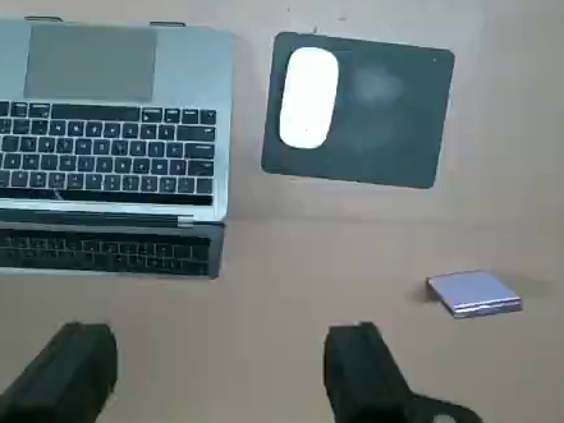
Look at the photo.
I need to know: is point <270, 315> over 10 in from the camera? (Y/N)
Y.
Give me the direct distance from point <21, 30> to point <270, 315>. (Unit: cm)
43.7 cm.
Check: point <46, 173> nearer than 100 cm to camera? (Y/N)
Y.
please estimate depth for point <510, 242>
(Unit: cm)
62.5 cm.
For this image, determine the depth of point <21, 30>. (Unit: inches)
19.8 in.
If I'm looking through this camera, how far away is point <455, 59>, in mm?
570 mm.
